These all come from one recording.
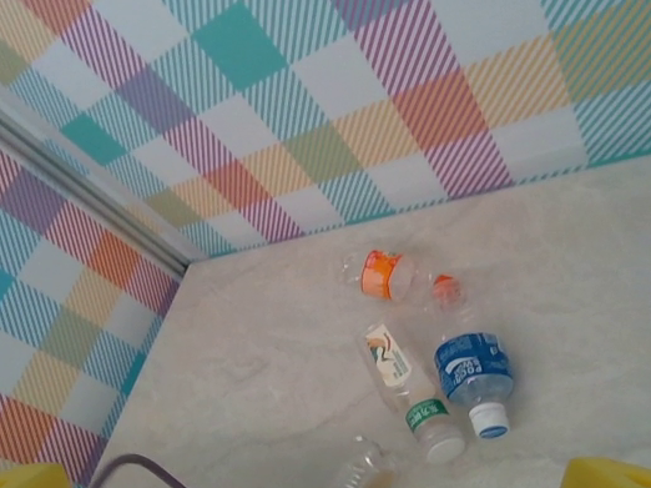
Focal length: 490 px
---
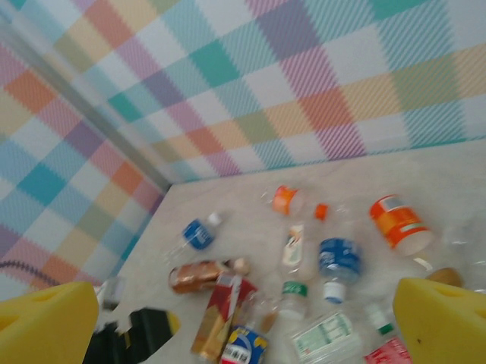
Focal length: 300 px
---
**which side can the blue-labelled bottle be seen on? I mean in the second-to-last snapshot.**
right

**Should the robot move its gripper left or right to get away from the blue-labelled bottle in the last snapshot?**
left

